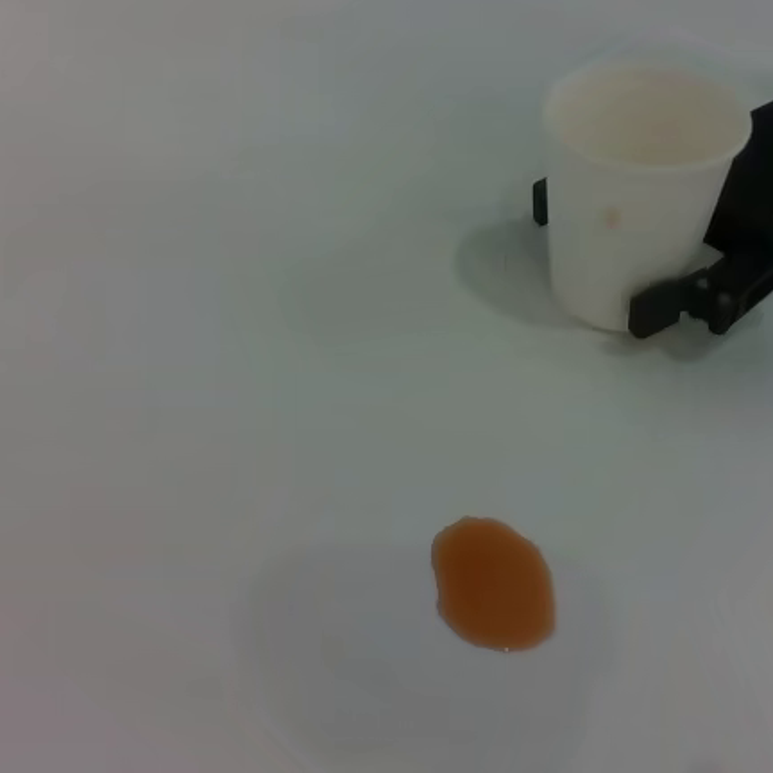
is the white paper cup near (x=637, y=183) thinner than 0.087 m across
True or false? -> True.
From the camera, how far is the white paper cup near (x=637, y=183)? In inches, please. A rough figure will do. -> 14 in, roughly.
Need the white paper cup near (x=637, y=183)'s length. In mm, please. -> Around 98 mm long.
